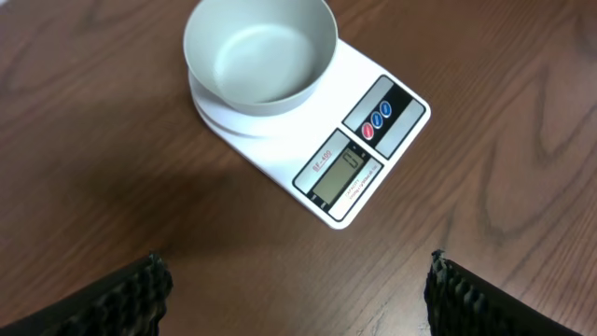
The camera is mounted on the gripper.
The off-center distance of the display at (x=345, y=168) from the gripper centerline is 4.0 cm to the right.
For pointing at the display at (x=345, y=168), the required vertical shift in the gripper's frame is down.
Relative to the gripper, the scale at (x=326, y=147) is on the right.
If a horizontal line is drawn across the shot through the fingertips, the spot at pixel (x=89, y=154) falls above it.
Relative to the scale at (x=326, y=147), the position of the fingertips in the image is lower.
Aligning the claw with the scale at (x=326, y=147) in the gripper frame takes 2.4 cm to the right and 3.2 cm down.
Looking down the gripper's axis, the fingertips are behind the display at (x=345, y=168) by 17.4 cm.
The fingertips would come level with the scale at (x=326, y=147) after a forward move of 18.3 cm.
